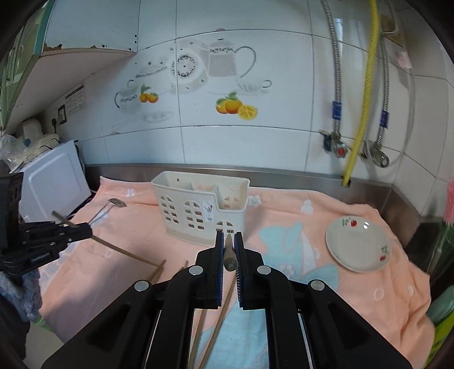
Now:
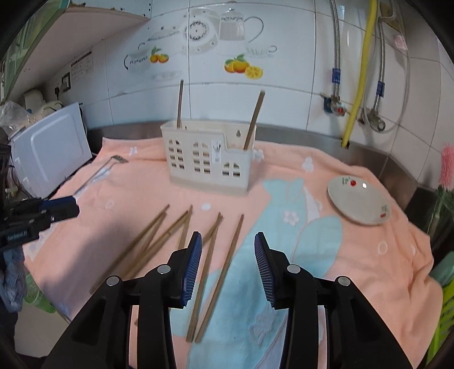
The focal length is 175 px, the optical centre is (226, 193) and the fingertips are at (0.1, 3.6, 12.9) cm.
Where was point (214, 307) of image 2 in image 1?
[208, 359]
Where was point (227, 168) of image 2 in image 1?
[221, 226]
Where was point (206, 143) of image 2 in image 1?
[198, 203]
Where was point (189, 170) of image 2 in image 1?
[183, 225]
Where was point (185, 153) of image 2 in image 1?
[178, 210]
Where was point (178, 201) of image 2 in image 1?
[174, 255]
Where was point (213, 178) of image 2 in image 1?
[207, 234]
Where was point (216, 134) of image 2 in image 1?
[207, 195]
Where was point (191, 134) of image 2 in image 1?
[182, 193]
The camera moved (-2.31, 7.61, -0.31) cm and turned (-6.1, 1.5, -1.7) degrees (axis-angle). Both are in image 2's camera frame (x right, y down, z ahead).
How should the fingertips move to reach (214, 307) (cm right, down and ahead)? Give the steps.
Same point in image 1: (208, 359)
Lens distortion: too large to triangulate
Depth ≈ 19.5 cm
Right of the camera ≈ -1.6 cm
Down from the camera ≈ 15.1 cm
Offset = (right, down, depth) - fingertips = (-1.6, 15.1, 19.5) - (0.1, 3.6, 12.9) = (-1.7, 11.5, 6.6) cm
Between the fingers? no
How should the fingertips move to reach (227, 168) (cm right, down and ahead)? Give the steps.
Same point in image 1: (221, 226)
Lens distortion: small
With the camera's turn undone = (221, 226) rotated by (6.1, -1.5, 1.7) degrees = (216, 207)
Disparity in y = 207 - 168 = 39 px
Pixels from centre = 207 - 193 = 14 px
Depth = (focal length · move down - pixels from centre · move ahead) / disparity = (175 · 7.61 - 14 · (-0.31)) / 39 = (1331.75 - (-4.34)) / 39 = 1336.09 / 39 = 34.3 cm
Right of the camera = (x - centre x) · depth / focal length = (227 - 226) · 34.3 / 175 = 0.2 cm
Down from the camera = (y - centre y) · depth / focal length = (168 - 193) · 34.3 / 175 = -4.9 cm
Offset = (right, down, depth) - fingertips = (0.2, -4.9, 34.3) - (0.1, 3.6, 12.9) = (0.1, -8.5, 21.4) cm
Between the fingers? no
